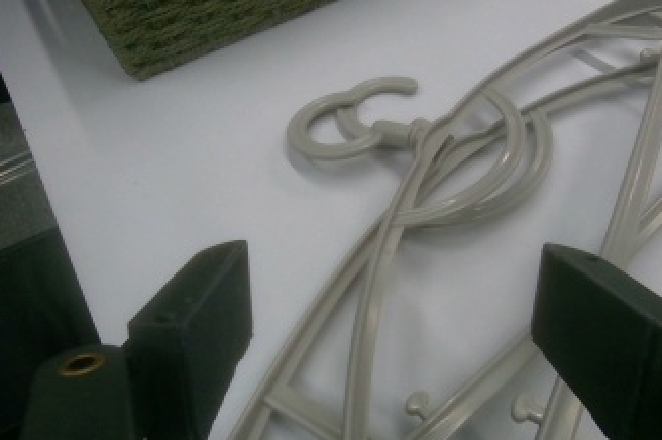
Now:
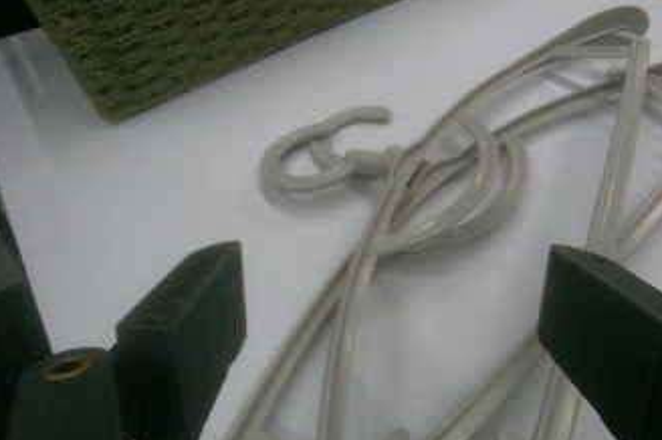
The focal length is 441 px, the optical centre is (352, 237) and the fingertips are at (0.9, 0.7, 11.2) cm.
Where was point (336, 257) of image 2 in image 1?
[361, 226]
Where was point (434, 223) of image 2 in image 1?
[457, 200]
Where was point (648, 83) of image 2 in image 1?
out of view
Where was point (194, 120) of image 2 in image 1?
[220, 80]
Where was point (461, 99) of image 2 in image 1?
[490, 75]
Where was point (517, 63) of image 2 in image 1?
[549, 39]
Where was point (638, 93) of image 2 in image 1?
out of view
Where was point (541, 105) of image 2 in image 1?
[571, 85]
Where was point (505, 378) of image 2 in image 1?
[522, 350]
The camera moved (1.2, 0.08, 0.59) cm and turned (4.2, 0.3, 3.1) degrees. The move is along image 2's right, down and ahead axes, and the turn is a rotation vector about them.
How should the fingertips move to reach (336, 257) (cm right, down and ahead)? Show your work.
In image 1: (361, 226)
Lens distortion: small
Without the rotation = (361, 226) rotated by (-4.2, -0.3, -3.1) degrees = (359, 258)
Disparity in x = 359 - 336 = 23 px
Pixels from centre = 359 - 352 = 7 px
Depth = (focal length * move right - pixels from centre * move ahead) / disparity = (441 * 1.2 - 7 * 0.59) / 23 = (529.2 - 4.13) / 23 = 525.07 / 23 = 22.8 cm
Right of the camera = (x - centre x) * depth / focal length = (336 - 352) * 22.8 / 441 = -0.8 cm
Down from the camera = (y - centre y) * depth / focal length = (257 - 237) * 22.8 / 441 = 1.0 cm
Offset = (right, down, depth) - fingertips = (-0.8, 1.0, 22.8) - (0.9, 0.7, 11.2) = (-1.7, 0.3, 11.6) cm
If I closed now, would that point be between the fingertips? no
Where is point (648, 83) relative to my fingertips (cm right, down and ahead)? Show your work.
In image 1: out of view, so can't triangulate
Depth by eye: about 27.7 cm
Right of the camera: about 18.9 cm
Down from the camera: about -9.8 cm
Offset = (right, down, depth) - fingertips = (18.9, -9.8, 27.7) - (0.9, 0.7, 11.2) = (18.0, -10.5, 16.5) cm
If I closed now, would that point be between the fingertips? no
